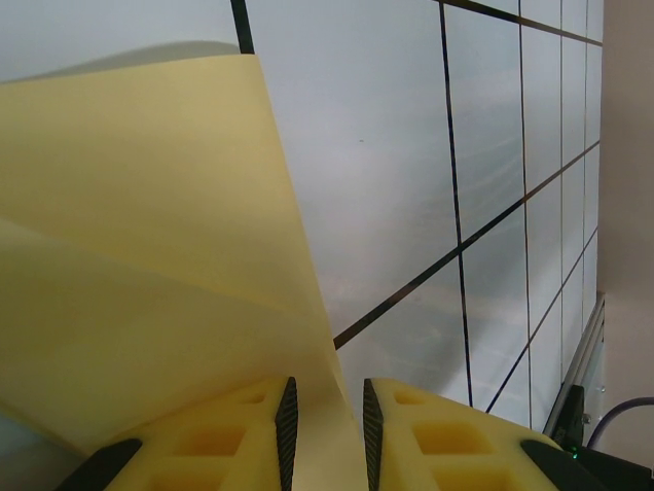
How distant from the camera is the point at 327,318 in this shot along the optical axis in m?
0.113

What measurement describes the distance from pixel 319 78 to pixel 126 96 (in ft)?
0.170

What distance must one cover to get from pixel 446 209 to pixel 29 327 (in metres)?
0.145

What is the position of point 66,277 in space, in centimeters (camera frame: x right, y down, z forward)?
(-4.1, 0.5, 6.3)

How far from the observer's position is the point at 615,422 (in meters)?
0.616

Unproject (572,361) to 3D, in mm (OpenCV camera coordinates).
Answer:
(255, 121, 420)

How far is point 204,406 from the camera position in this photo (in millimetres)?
76

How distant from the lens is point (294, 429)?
0.320 feet

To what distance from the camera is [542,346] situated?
30.9 cm

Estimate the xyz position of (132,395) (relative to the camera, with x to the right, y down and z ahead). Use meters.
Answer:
(-0.035, 0.027, 0.072)

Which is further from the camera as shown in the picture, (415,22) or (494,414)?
(494,414)

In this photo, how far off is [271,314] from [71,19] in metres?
0.067

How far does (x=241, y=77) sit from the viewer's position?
86mm

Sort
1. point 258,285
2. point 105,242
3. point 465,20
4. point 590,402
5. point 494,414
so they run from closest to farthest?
1. point 105,242
2. point 258,285
3. point 465,20
4. point 494,414
5. point 590,402

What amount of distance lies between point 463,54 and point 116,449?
18.1cm

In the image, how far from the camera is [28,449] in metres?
0.062

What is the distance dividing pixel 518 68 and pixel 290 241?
199 mm

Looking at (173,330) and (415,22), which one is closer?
(173,330)

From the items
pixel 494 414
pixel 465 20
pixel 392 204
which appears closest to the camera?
pixel 392 204

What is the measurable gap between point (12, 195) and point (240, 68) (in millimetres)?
49

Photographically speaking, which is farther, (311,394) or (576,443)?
(576,443)

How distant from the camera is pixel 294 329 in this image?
10.0cm

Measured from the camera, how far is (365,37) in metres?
0.119
